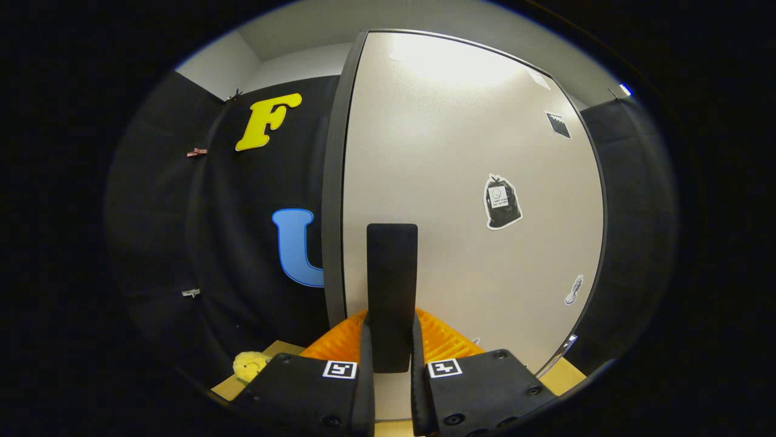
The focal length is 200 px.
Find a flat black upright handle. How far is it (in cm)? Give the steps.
Pixel: (391, 267)
Edge pixels: (367, 298), (415, 298)
Apparent size = 415 − 367 = 48 px
Real size ≈ 3.0 cm
Depth = focal length × real size ÷ apparent size = 200 × 3.0 ÷ 48 = 12.5 cm
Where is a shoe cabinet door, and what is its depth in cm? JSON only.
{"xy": [461, 182], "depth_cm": 15.2}
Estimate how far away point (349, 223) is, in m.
0.15
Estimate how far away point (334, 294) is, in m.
0.15
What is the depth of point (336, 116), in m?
0.15
